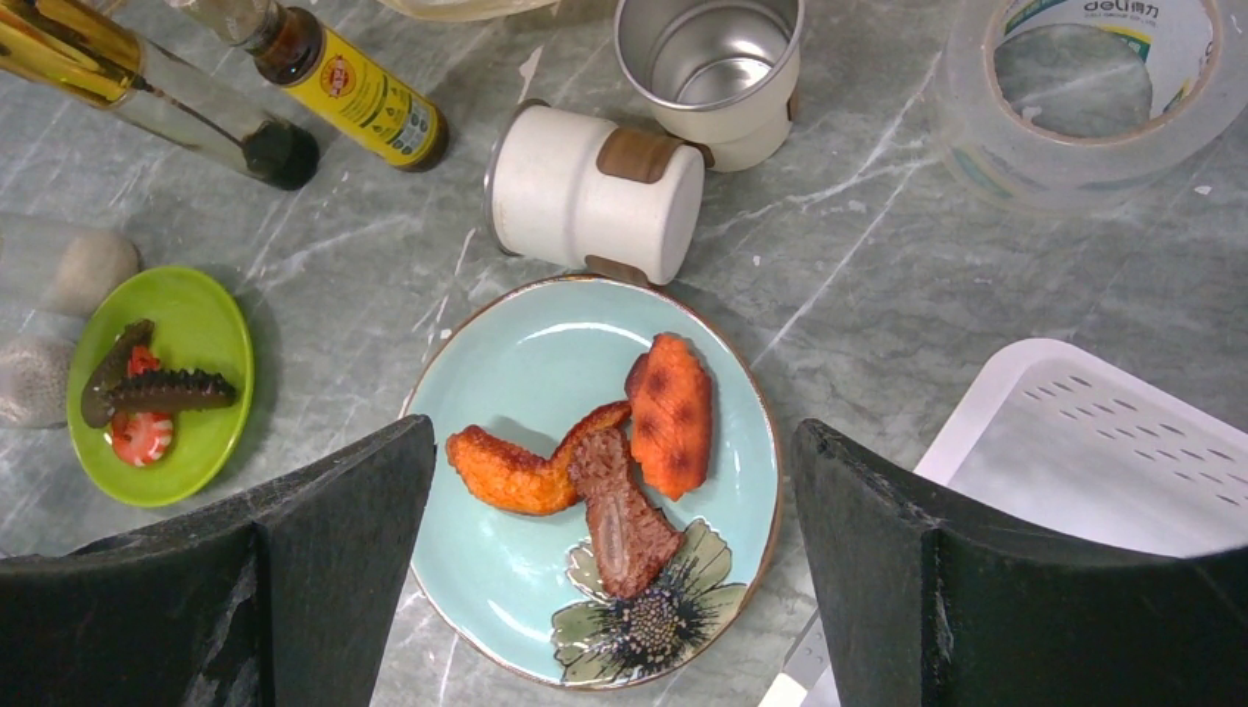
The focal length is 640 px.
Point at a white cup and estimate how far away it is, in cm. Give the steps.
Position in the image: (590, 180)
Opposite edges: (571, 266), (612, 122)
Size in the image = sqrt((612 - 571)^2 + (266 - 122)^2) = 150 px
Actual size: about 6.8 cm
Distance = focal length * actual size / size in the image = 640 * 6.8 / 150 = 29.0 cm
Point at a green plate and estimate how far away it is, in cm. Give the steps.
Position in the image: (171, 295)
Opposite edges: (151, 505), (170, 267)
Size in the image = sqrt((170 - 151)^2 + (505 - 267)^2) = 239 px
Actual size: about 15.1 cm
Distance = focal length * actual size / size in the image = 640 * 15.1 / 239 = 40.4 cm
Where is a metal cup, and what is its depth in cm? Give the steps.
Position in the image: (704, 50)
Opposite edges: (635, 86), (795, 86)
Size in the image = 795 - 635 = 160 px
Actual size: about 7.1 cm
Distance = focal length * actual size / size in the image = 640 * 7.1 / 160 = 28.4 cm
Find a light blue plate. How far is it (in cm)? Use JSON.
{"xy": [530, 367], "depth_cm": 33.7}
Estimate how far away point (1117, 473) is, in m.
0.266
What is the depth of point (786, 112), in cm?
30.2
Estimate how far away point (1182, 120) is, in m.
0.239
